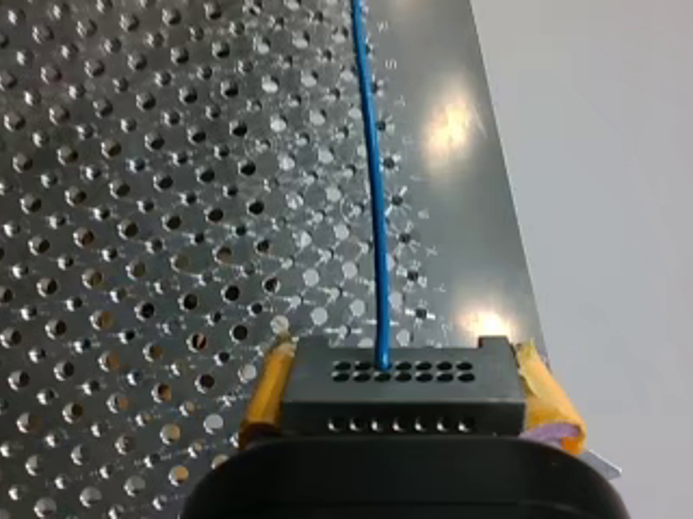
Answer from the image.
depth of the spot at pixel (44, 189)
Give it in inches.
12.5in.
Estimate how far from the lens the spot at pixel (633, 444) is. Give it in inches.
13.9in.
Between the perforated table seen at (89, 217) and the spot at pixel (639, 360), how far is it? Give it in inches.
11.7in.
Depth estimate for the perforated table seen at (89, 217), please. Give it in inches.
12.5in.
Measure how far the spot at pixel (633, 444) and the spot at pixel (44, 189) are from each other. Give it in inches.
13.0in.
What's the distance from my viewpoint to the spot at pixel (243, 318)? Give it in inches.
12.6in.
